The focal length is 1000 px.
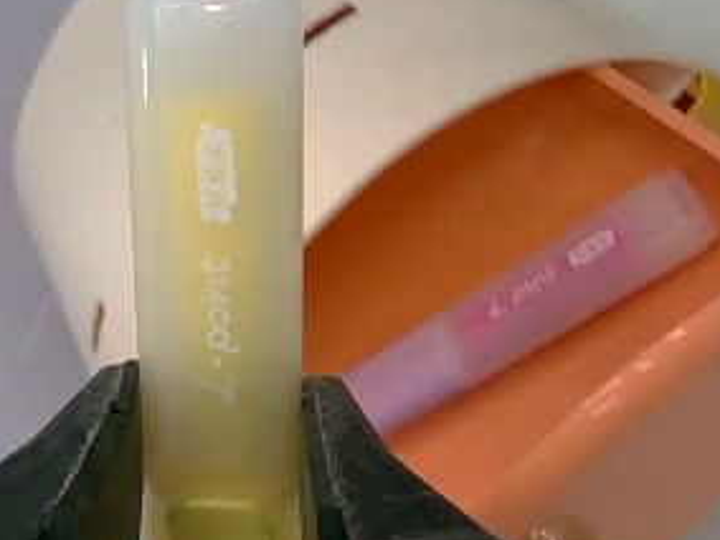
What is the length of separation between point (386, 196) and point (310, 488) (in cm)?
19.9

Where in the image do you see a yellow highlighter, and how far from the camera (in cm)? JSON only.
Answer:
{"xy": [214, 221], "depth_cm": 13.7}

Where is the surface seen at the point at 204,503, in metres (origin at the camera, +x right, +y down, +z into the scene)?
(-0.023, 0.035, 0.146)

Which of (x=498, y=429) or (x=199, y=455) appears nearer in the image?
(x=199, y=455)

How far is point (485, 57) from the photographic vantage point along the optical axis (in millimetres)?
254

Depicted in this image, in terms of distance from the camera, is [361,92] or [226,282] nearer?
[226,282]

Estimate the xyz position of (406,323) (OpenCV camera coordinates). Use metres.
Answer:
(0.013, 0.015, 0.293)

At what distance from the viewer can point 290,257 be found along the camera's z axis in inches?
5.55

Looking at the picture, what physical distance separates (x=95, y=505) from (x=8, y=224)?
439 mm

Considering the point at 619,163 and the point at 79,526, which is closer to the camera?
the point at 79,526

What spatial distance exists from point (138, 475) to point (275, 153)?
4.7 centimetres

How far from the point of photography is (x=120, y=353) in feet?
0.962

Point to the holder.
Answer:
(308, 41)

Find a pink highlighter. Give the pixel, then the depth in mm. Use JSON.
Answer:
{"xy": [548, 300], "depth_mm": 266}

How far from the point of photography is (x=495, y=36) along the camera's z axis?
260mm

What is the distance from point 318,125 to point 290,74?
0.123 metres

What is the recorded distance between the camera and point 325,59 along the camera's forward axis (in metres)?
0.270

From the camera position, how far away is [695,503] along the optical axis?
0.242m

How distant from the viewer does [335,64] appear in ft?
0.878

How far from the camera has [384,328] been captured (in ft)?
0.974
